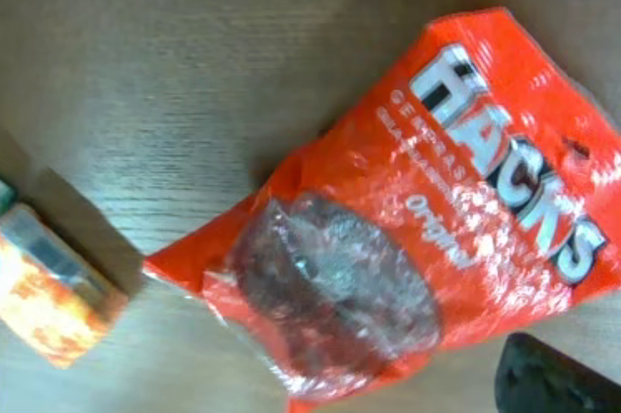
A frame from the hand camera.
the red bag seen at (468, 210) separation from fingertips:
10 cm
